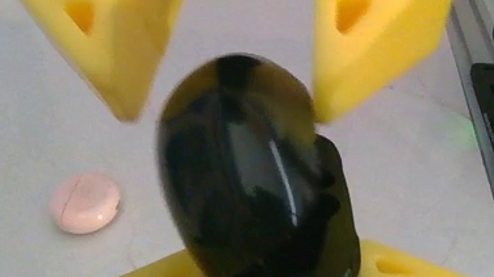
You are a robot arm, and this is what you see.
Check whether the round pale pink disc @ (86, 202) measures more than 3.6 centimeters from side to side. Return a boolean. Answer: True
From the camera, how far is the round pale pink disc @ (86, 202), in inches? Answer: Around 14.4 inches.
